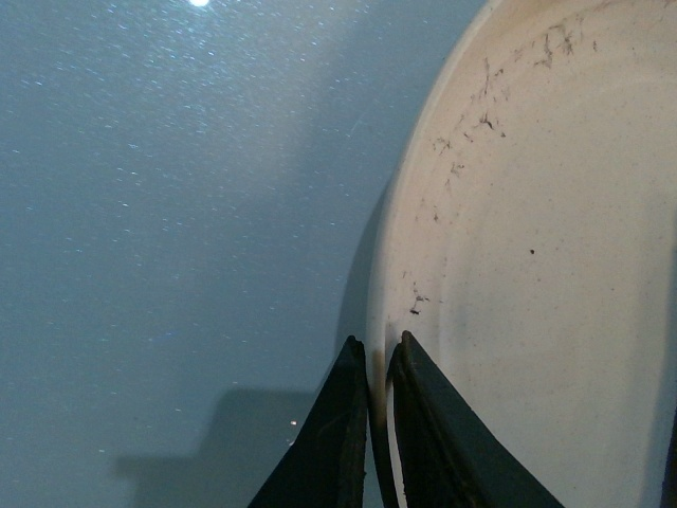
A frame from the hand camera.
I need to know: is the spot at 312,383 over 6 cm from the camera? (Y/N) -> Y
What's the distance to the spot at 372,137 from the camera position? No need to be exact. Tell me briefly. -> The depth is 11 cm.
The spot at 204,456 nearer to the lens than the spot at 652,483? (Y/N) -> Y
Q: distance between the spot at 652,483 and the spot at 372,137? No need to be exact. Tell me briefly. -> It comes to 14 cm.
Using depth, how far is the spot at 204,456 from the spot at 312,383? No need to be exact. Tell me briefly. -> The distance is about 3 cm.
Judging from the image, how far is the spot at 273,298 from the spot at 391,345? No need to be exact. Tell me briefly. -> Around 3 cm, point to point.
